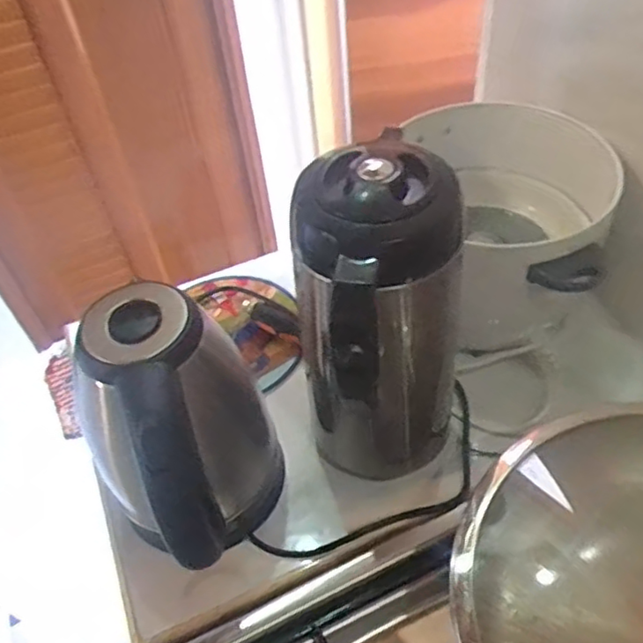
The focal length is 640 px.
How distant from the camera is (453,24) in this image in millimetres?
1529

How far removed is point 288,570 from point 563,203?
483mm

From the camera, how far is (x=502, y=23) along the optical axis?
72.2cm

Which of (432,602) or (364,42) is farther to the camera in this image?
(364,42)

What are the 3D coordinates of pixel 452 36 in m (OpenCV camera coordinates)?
(0.317, -0.690, 1.545)

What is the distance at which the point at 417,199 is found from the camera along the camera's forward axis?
1.364 ft

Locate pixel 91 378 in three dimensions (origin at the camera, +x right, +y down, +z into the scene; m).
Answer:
(-0.163, 0.040, 0.452)

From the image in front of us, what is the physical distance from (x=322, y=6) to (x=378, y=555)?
1289 millimetres

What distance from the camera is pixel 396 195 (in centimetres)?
41.6

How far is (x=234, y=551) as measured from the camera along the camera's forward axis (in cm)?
57.3

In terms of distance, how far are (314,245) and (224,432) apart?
178mm

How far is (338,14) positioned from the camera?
1.467 metres

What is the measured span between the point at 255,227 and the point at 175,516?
1.567m

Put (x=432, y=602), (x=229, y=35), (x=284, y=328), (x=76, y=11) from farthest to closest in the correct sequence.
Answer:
(x=229, y=35) > (x=76, y=11) > (x=284, y=328) > (x=432, y=602)

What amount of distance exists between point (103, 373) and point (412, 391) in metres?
0.251

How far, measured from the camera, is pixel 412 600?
0.507 meters

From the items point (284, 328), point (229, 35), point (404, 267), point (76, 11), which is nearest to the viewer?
point (404, 267)

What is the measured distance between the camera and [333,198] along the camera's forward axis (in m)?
0.420

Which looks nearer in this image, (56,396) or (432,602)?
(432,602)

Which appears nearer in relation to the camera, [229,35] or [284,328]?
[284,328]

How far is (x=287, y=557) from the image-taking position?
57.3 centimetres

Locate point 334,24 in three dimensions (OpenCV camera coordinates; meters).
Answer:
(0.030, -0.691, 1.481)

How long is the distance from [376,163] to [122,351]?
21.4 cm
